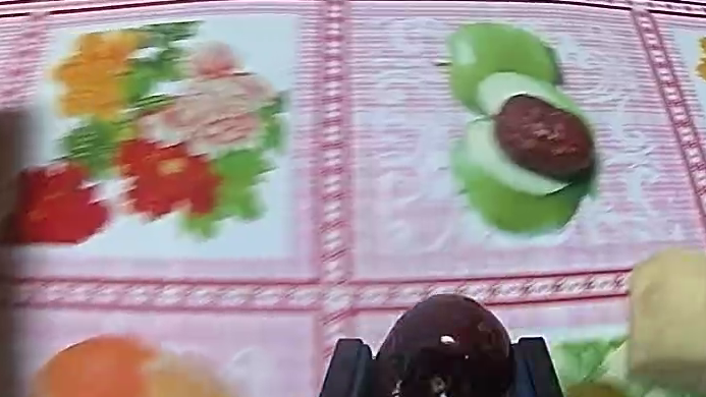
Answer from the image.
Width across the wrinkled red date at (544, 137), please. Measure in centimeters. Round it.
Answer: 2cm.
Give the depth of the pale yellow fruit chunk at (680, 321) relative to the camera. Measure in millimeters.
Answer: 146mm.
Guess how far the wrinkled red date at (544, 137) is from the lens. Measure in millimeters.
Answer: 186mm.
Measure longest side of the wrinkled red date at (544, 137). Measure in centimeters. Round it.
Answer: 4cm.
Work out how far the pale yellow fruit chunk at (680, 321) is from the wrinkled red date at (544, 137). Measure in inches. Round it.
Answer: 3in.
